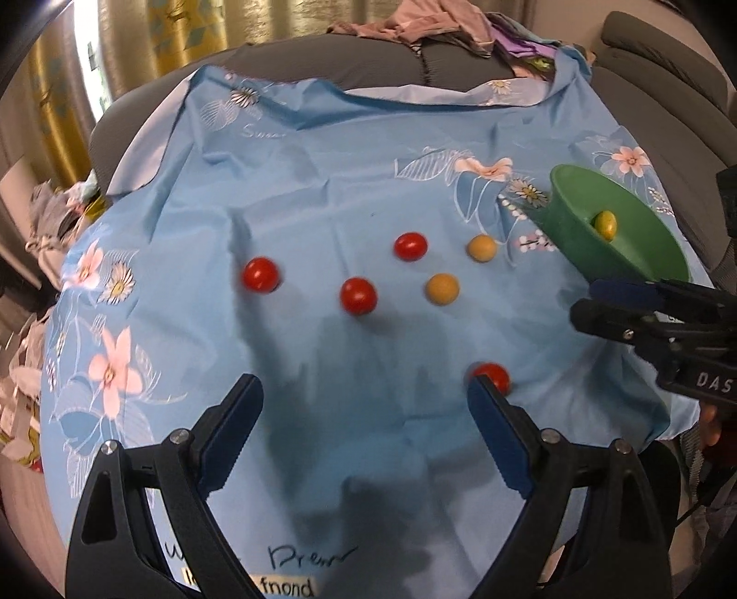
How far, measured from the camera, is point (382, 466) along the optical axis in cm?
13.2

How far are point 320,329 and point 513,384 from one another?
0.488 feet

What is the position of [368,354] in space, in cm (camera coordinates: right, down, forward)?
(-0.1, 3.8, 20.2)

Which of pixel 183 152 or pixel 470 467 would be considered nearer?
pixel 470 467

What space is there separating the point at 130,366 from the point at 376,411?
0.715 ft

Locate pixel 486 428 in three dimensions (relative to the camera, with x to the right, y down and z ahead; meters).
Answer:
(0.043, 0.047, 0.090)

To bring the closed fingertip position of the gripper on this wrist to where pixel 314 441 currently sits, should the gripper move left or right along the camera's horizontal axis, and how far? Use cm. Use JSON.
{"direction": "left", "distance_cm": 3.4}

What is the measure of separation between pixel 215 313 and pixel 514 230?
0.914 ft

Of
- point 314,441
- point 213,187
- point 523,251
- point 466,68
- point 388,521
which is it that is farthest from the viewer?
point 466,68

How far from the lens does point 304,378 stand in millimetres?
190

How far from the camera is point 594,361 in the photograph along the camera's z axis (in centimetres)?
16.8

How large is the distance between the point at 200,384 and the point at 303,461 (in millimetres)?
100

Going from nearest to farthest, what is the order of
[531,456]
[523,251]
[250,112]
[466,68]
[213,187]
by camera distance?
[531,456] < [523,251] < [213,187] < [250,112] < [466,68]

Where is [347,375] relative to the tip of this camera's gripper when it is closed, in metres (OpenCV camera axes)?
(-0.015, 0.017, 0.062)

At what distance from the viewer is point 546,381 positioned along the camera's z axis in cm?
15.4

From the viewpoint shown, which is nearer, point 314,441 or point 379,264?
point 314,441

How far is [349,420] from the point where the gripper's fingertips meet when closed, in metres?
0.062

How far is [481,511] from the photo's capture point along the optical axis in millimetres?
121

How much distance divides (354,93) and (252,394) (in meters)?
0.565

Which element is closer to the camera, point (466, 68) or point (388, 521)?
point (388, 521)

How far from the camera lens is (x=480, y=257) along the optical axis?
0.809 ft

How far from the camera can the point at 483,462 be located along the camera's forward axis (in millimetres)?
130

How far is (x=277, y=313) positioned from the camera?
0.222m

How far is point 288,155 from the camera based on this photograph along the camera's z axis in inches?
12.63

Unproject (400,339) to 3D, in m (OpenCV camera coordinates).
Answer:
(0.023, 0.029, 0.209)

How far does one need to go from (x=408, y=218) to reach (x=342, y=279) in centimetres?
10.6

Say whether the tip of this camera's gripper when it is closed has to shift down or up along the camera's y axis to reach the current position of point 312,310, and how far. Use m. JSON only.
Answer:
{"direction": "up", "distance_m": 0.027}
